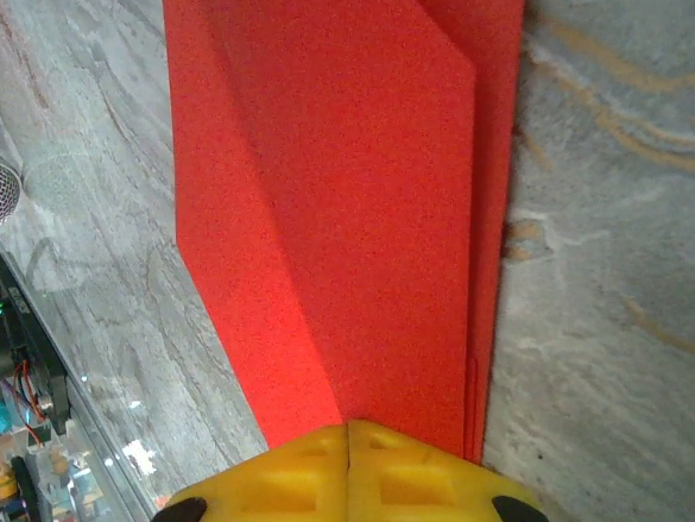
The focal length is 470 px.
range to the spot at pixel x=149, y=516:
23.9 cm
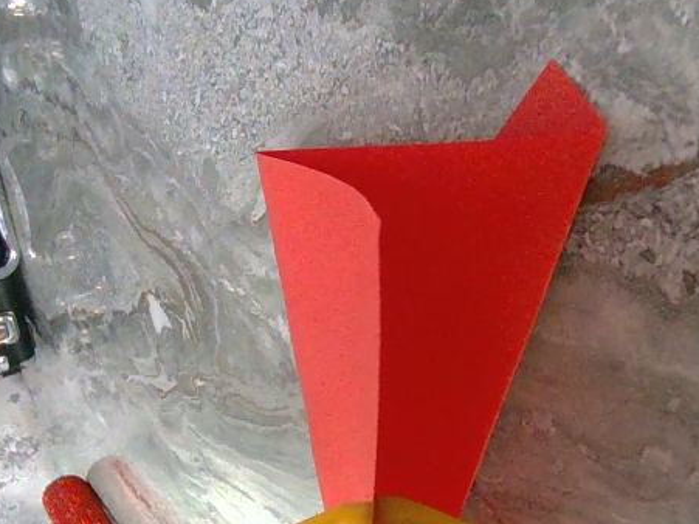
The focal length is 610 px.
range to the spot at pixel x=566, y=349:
10.2 cm
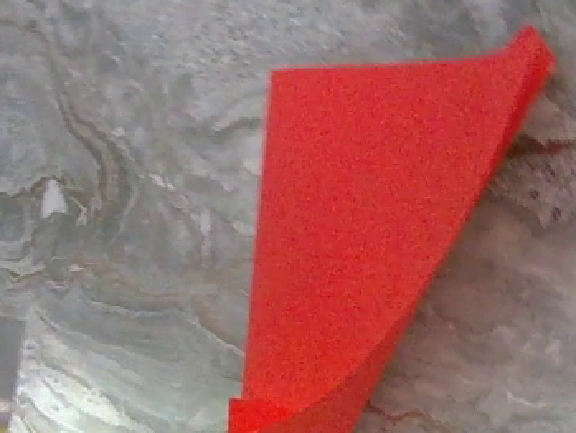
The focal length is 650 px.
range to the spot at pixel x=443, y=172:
16.4 cm
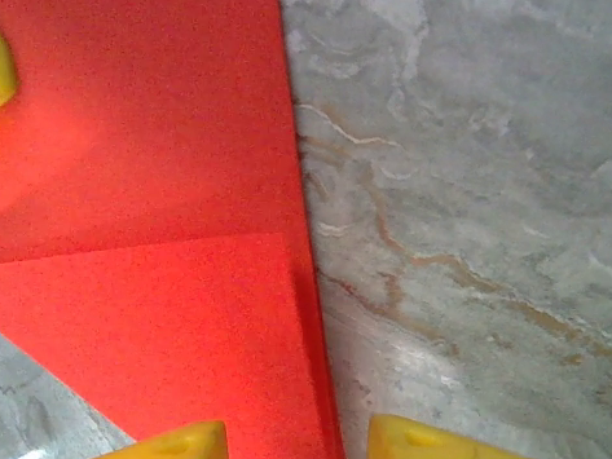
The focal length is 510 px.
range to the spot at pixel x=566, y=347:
9.1 cm
